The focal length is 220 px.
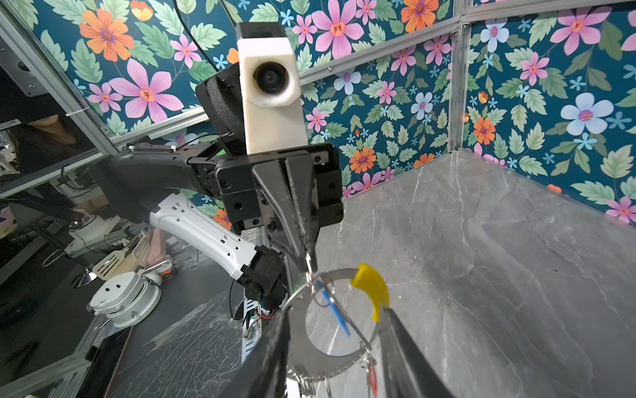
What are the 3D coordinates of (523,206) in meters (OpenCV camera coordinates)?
(0.486, 0.034, 0.572)

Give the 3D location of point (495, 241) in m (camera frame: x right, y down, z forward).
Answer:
(0.374, 0.108, 0.517)

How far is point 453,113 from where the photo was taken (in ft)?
2.724

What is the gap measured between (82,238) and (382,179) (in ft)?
4.208

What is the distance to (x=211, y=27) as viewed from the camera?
529 millimetres

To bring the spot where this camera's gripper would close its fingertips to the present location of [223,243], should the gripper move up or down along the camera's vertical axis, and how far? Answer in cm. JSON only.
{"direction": "down", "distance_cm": 4.7}

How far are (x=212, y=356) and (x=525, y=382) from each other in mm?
567

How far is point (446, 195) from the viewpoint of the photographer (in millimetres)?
673

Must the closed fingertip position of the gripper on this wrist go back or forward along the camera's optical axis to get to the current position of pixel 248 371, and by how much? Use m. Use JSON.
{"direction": "back", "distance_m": 0.034}

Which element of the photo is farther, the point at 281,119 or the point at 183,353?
the point at 183,353

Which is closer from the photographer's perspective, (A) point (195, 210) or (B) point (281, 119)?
(B) point (281, 119)

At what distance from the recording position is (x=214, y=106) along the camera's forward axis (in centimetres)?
22.4

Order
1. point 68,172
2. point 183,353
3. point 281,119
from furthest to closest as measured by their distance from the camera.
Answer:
1. point 68,172
2. point 183,353
3. point 281,119

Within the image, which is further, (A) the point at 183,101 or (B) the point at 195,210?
(A) the point at 183,101

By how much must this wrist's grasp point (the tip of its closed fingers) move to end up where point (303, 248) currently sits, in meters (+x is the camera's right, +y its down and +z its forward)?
(-0.016, -0.020, 0.033)

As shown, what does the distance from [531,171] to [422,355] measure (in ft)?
2.659

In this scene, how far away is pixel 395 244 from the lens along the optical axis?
0.586 m

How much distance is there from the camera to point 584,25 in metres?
0.449

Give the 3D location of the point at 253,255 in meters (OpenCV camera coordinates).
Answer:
(-0.167, 0.125, 0.466)

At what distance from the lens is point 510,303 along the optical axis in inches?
16.35

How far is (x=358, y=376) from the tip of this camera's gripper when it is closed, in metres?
0.392

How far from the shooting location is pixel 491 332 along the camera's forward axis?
15.36 inches

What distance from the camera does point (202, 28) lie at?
1.720 ft

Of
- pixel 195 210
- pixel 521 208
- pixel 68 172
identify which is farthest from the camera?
pixel 68 172

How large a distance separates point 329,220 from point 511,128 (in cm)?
72.6

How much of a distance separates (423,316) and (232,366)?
0.395 metres

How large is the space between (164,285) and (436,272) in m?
0.773
